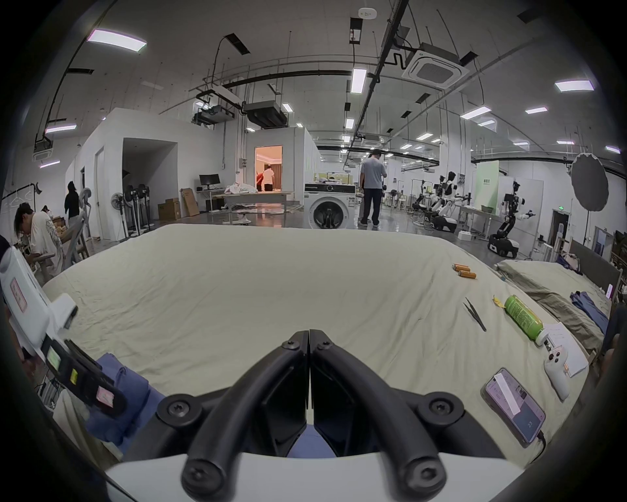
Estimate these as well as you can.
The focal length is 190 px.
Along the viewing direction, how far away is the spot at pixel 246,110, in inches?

178.7 in

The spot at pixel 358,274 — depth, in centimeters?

54.0 cm

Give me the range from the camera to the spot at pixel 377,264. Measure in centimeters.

60.6 cm

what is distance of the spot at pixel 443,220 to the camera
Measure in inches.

150.7 in

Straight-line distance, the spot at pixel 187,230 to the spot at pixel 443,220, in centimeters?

494.9 cm

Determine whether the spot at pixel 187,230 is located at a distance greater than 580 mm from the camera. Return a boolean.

true

